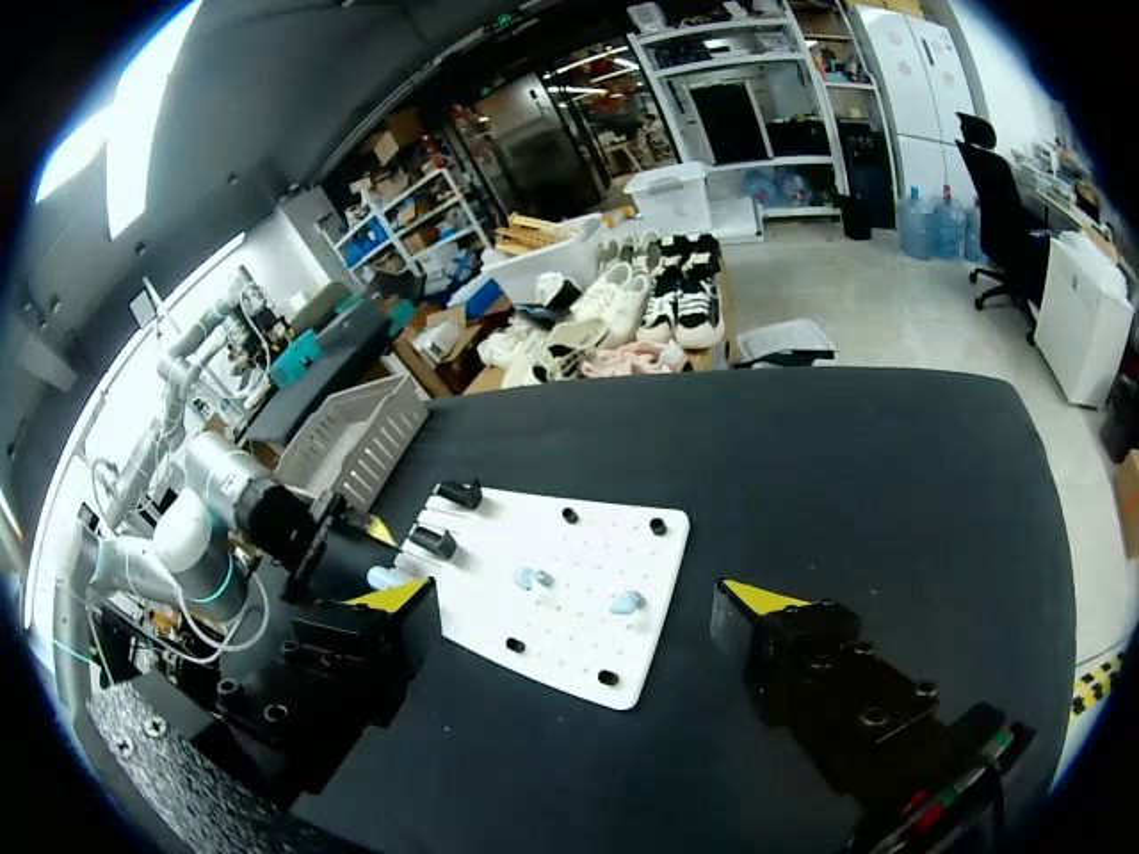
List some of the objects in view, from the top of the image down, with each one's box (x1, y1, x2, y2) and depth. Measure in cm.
white plastic bin: [625, 162, 712, 235]; 109.3 cm
white plastic bin: [482, 214, 602, 304]; 108.2 cm
white sneaker: [571, 263, 634, 320]; 95.5 cm
white sneaker: [603, 272, 651, 349]; 91.6 cm
black sneaker: [675, 278, 724, 350]; 78.4 cm
white sneaker: [523, 318, 607, 386]; 82.5 cm
gray plastic crate: [276, 377, 429, 512]; 65.3 cm
black clamp: [436, 479, 482, 511]; 37.5 cm
white pegboard: [395, 489, 689, 710]; 27.5 cm

